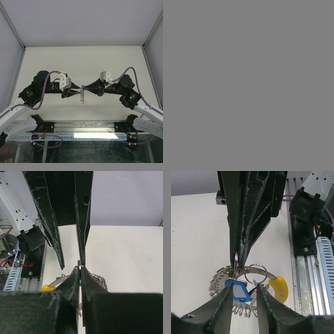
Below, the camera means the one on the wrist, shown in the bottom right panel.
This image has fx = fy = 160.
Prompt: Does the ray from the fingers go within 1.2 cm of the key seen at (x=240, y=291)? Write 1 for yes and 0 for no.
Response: 0

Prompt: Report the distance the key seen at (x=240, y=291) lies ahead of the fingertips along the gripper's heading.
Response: 0.009 m ahead.

